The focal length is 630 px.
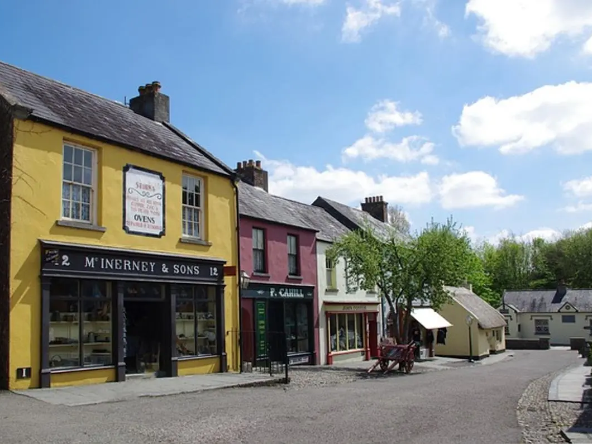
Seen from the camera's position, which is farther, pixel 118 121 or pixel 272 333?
pixel 272 333

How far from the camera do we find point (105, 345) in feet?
52.1

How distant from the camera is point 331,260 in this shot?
28.7 m

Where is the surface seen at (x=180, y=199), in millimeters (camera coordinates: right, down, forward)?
(-3453, -665, 18835)

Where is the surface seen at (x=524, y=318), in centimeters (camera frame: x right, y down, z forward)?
(2373, 1003, 6569)

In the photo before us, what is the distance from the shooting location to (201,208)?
1982 cm

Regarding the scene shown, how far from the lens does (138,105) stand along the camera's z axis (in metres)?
22.6

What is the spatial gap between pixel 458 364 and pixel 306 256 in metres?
10.9

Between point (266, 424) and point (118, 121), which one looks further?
point (118, 121)

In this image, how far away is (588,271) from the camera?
251 feet

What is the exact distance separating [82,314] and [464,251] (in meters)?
17.2

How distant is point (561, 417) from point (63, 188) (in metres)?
12.2

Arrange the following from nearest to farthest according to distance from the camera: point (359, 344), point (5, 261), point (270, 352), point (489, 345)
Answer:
point (5, 261)
point (270, 352)
point (359, 344)
point (489, 345)

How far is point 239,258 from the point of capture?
21557mm

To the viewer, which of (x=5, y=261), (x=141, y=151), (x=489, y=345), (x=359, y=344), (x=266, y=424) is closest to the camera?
(x=266, y=424)

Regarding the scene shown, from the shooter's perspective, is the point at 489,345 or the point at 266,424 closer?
the point at 266,424

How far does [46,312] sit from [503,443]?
9.96 meters

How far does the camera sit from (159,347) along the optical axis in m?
17.9

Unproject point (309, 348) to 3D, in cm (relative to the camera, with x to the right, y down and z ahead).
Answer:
(55, 532, 2655)

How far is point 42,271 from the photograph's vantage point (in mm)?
14243

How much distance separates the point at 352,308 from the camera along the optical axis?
3004 cm

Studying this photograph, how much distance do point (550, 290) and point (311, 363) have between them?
160 ft

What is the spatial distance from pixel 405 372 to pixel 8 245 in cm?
1584
